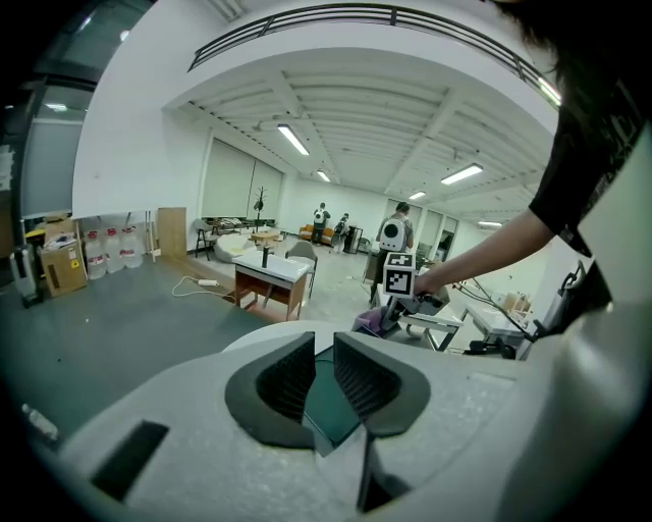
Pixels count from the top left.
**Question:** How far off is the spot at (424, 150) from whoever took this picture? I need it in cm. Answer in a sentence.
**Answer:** From where the picture was taken, the spot at (424, 150) is about 212.5 cm away.

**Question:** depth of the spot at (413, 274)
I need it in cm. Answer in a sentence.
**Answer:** From the lens, the spot at (413, 274) is about 27.7 cm away.

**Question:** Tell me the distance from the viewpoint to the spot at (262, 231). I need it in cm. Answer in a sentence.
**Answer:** The range from the camera to the spot at (262, 231) is 434.4 cm.

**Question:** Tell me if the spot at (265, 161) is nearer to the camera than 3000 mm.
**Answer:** nope

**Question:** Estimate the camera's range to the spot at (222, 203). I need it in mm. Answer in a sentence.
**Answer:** The distance from the camera to the spot at (222, 203) is 3153 mm.

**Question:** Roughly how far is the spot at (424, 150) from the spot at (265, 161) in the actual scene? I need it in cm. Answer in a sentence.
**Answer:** Between the spot at (424, 150) and the spot at (265, 161), the distance is 408.4 cm.

